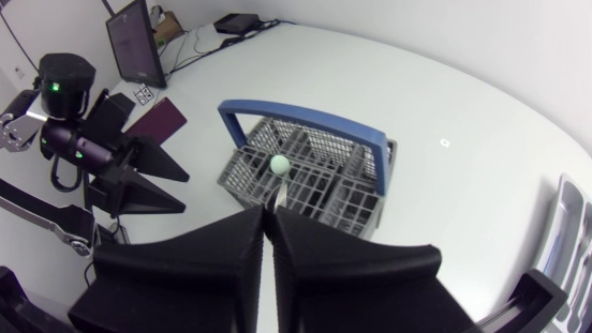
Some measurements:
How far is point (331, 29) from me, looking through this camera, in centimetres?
About 76.6 cm from the camera.
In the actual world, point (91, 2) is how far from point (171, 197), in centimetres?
Roughly 253.3 cm in a straight line.
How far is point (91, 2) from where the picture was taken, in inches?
49.3 in from the camera.
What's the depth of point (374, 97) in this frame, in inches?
It's about 20.8 in away.
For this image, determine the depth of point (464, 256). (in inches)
Roughly 11.7 in from the viewpoint.
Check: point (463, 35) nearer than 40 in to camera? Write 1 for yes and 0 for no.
1
